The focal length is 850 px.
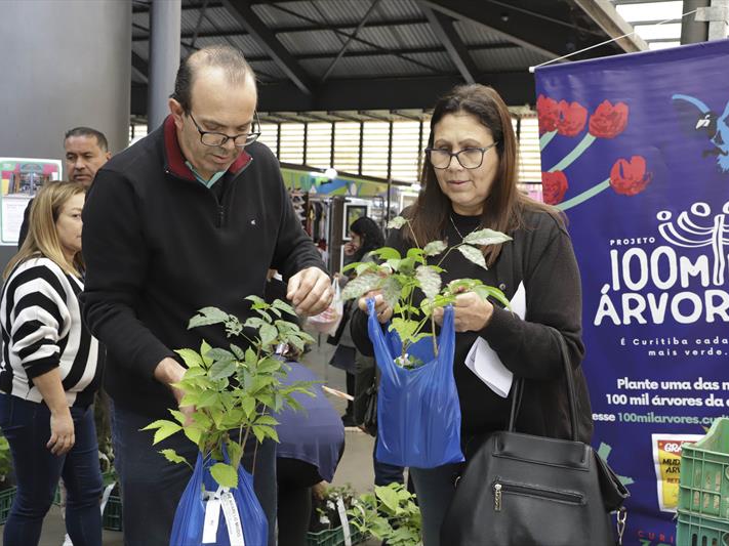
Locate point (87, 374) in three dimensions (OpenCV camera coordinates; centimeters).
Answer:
(-100, 37, 309)

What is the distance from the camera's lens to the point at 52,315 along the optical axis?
296cm

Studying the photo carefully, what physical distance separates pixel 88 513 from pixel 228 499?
1.86 metres

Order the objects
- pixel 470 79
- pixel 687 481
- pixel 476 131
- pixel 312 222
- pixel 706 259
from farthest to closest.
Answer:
pixel 470 79 → pixel 312 222 → pixel 706 259 → pixel 476 131 → pixel 687 481

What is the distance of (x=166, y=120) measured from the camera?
1882 millimetres

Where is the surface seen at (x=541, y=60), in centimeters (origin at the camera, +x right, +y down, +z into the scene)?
(374, -448, 1785)

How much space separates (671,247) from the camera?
3.03m

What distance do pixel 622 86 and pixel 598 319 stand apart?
0.88 metres

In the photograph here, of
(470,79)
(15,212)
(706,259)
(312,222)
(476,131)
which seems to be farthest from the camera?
(470,79)

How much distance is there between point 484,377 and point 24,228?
2465 mm

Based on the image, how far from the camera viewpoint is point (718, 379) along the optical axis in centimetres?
300

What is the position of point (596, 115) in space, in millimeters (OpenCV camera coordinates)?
(879, -599, 3204)

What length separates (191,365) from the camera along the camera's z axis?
150 cm

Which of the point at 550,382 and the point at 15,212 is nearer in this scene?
the point at 550,382

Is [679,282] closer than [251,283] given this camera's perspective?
No

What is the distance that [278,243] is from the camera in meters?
2.06

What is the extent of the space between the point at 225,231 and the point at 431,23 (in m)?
16.3

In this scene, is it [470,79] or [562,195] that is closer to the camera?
[562,195]

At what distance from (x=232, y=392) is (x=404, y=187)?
1124cm

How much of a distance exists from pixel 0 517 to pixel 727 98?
3.75 metres

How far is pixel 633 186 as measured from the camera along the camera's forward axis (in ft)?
10.3

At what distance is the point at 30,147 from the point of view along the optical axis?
4.63m

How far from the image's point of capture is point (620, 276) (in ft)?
10.2
